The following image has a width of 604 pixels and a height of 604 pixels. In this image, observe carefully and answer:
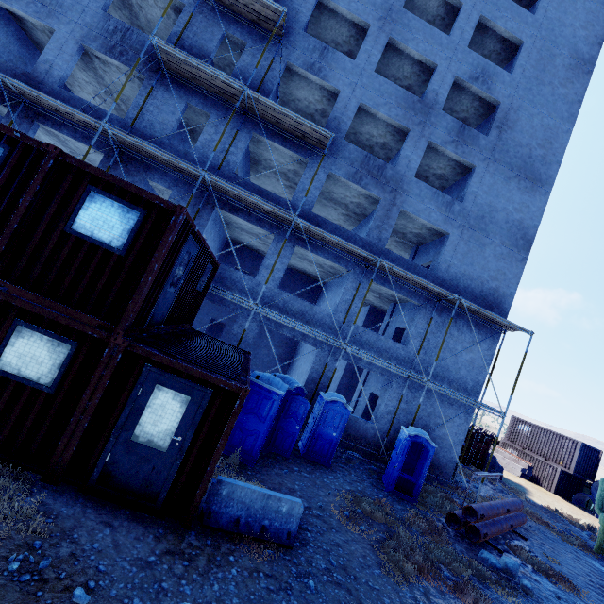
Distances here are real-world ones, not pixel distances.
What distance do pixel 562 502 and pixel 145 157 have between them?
34747 mm

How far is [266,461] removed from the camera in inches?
364

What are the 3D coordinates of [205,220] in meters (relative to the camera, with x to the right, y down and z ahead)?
(-4.33, -3.65, 13.51)

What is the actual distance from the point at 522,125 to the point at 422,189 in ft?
23.4

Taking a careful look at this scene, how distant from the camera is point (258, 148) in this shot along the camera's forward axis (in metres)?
16.2

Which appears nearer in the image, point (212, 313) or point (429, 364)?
point (429, 364)

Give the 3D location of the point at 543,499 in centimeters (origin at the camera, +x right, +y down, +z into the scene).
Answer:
(1712, 1403, 2144)

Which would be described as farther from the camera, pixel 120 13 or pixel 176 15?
pixel 120 13

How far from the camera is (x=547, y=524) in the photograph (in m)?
15.4

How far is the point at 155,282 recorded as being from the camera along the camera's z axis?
5.78 metres

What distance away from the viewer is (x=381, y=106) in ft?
49.8

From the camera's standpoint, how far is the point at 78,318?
17.3 feet

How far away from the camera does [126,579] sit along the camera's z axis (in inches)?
159

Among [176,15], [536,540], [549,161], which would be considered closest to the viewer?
[536,540]

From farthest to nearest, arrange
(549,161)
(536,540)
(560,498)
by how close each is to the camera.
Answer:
(560,498), (549,161), (536,540)

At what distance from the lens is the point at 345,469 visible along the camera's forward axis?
37.6 feet

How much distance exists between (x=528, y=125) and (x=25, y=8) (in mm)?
24528

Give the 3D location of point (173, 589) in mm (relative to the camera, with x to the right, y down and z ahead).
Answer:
(-1783, 3977, 4180)

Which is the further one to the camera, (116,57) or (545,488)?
(545,488)

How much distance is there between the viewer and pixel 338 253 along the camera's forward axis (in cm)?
1415

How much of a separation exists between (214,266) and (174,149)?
672 cm

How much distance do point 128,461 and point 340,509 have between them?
584cm

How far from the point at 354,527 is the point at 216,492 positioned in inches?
161
